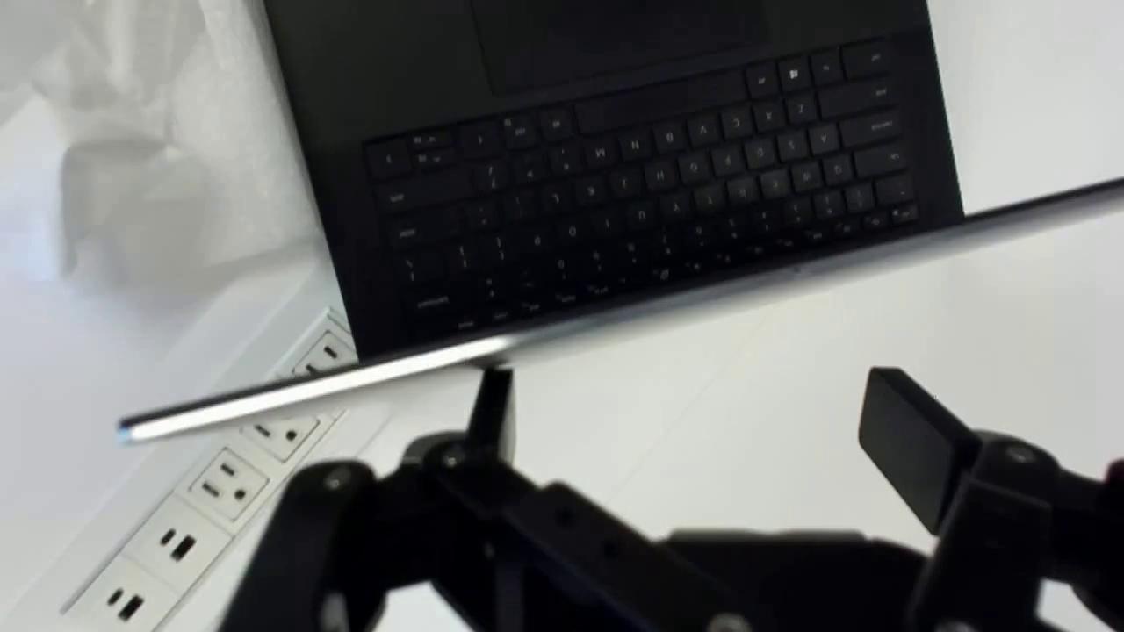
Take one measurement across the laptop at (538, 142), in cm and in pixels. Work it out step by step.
Real size ≈ 33.0 cm
Edges: (312, 182), (938, 73)
Apparent size = √((938 − 312)² + (182 − 73)²) = 635 px
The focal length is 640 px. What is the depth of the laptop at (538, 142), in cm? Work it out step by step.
Depth = focal length × real size / apparent size = 640 × 33.0 / 635 = 33.3 cm
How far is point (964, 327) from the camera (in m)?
0.375
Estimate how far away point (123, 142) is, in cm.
26.4
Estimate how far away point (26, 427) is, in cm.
29.9
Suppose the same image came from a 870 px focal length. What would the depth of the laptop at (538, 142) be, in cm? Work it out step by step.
Depth = focal length × real size / apparent size = 870 × 33.0 / 635 = 45.2 cm
